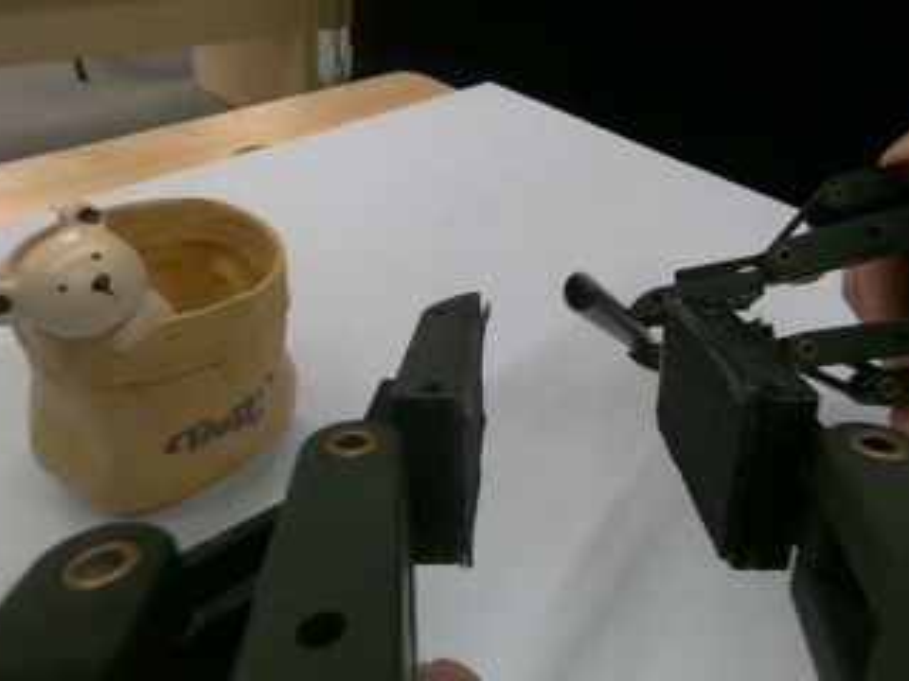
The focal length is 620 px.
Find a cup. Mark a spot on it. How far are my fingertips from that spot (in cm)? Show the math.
Where the fingertips would meet: pixel (566, 351), depth ≈ 11.2 cm
Cup: pixel (157, 384), depth ≈ 17.5 cm
Ahead = object depth - fingertip depth = 17.5 - 11.2 = 6.3 cm
Right of the fingertips ≈ -11.1 cm
Down from the fingertips ≈ 1.1 cm
Distance = √(ahead² + right² + down²) = √(6.3² + (-11.1)² + 1.1²) = 12.8 cm
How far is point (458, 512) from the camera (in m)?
0.08
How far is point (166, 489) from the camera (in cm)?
19.9
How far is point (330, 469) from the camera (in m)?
0.07
